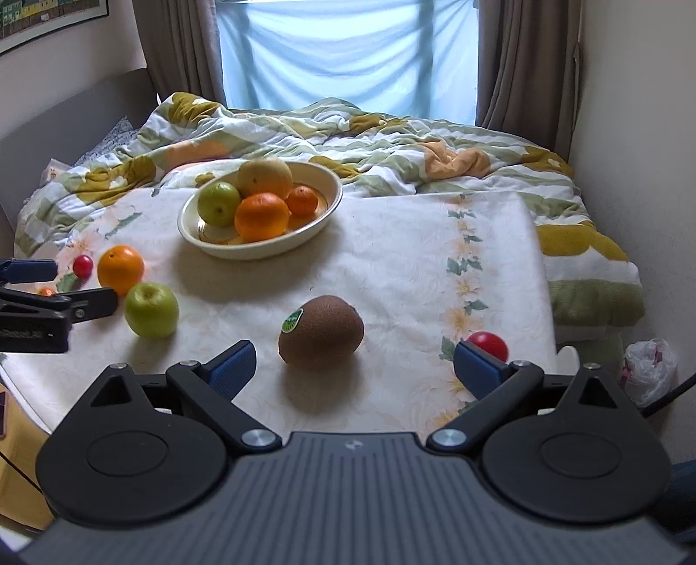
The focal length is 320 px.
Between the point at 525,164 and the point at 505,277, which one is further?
the point at 525,164

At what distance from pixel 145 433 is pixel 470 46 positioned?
1.555 m

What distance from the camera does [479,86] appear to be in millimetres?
1116

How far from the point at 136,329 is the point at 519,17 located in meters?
1.397

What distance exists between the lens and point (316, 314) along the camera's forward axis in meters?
0.213

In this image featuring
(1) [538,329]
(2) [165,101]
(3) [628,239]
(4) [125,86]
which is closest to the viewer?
(1) [538,329]

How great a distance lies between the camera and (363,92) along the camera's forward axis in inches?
53.33

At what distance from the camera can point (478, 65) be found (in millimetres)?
1103

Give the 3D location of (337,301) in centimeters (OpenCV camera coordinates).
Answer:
(-1.0, 2.2, 22.3)

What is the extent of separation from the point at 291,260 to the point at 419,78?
1.322 m

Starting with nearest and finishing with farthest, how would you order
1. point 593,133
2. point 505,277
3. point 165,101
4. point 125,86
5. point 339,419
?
point 339,419 → point 505,277 → point 593,133 → point 165,101 → point 125,86

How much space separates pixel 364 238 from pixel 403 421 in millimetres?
194

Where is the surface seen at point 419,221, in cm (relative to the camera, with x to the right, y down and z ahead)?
(7.4, -5.3, 35.2)

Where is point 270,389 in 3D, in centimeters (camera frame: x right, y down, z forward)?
(-5.7, 8.4, 21.2)

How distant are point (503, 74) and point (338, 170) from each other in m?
0.856

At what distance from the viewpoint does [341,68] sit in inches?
51.18

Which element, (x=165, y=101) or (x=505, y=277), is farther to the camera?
(x=165, y=101)

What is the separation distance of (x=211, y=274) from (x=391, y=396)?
0.680 ft

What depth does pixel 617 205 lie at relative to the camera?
0.688 metres

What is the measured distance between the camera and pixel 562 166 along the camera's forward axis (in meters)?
0.855

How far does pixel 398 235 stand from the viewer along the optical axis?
33.5 centimetres

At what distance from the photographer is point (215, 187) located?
12.77 inches

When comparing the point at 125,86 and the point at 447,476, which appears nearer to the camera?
the point at 447,476
